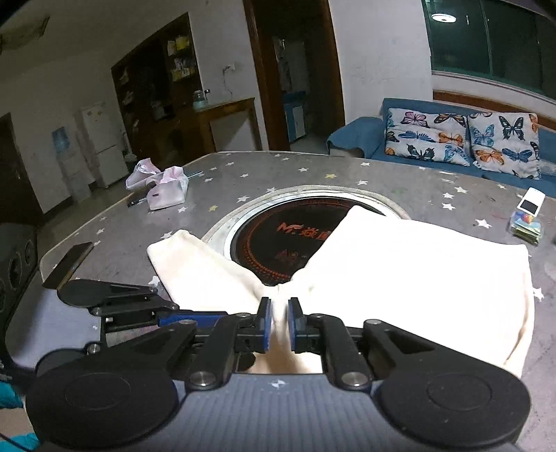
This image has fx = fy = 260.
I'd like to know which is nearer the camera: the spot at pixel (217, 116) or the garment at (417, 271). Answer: The garment at (417, 271).
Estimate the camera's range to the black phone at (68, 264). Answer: 38.8 cm.
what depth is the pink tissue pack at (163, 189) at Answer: 50.9 cm.
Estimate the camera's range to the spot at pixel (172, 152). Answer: 319.9 cm.
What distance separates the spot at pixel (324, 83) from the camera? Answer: 323.5 cm.
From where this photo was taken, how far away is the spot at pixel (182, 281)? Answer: 31.3 cm.
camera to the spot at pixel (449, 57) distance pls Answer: 162.7 cm.
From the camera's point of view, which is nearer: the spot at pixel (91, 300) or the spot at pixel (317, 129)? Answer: The spot at pixel (91, 300).
